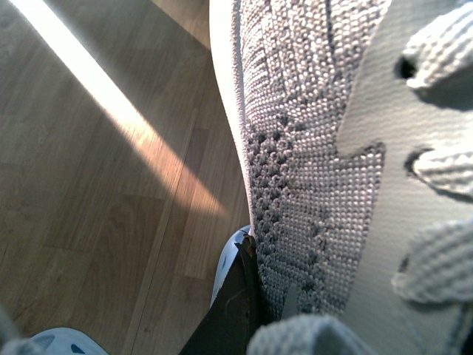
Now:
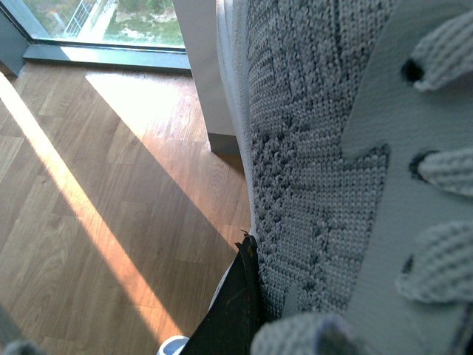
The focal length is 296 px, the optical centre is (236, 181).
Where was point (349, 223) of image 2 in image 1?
moved
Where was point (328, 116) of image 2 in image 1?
moved
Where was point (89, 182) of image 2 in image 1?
hidden
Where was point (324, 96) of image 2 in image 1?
moved
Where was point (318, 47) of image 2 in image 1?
moved
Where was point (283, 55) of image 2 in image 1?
moved
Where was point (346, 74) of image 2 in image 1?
moved
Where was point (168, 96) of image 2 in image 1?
hidden
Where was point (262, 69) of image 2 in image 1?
moved
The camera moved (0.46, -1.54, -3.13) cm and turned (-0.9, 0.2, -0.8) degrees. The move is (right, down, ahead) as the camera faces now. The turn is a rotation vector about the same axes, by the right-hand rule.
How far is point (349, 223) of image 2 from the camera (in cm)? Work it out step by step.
Match in image 1: it moved, so can't triangulate
Depth by eye: about 6.5 cm
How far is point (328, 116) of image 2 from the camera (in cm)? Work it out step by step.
Match in image 1: it moved, so can't triangulate
Depth by eye: about 6.7 cm
